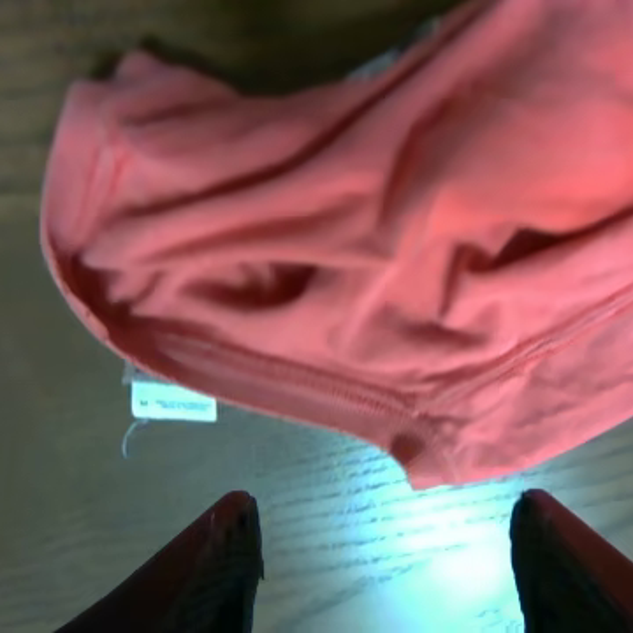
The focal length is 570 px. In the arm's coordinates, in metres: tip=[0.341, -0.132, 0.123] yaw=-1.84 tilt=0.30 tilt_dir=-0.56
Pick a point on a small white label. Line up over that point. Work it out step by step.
Small white label: pixel (162, 401)
Spot straight below the gripper: (355, 351)
Gap right in the image ≈ -0.076 m
Gap up in the image ≈ -0.023 m
Image right, in the arm's axes = (cos(yaw), sin(yaw)) = (cos(-1.84), sin(-1.84)) = (-0.266, -0.964)
Image up, in the arm's axes = (-sin(yaw), cos(yaw)) = (0.964, -0.266)
Move = gap right · image right + gap up · image up = -0.076 · (-0.266, -0.964) + (-0.023) · (0.964, -0.266) = (-0.002, 0.079) m
New position = tip + move = (0.341, -0.132) + (-0.002, 0.079) = (0.339, -0.053) m
Length of the move = √((-0.002)² + 0.079²) = 0.079 m
Lined up already (within 0.02 m)? 0.079 ≥ 0.02, so no
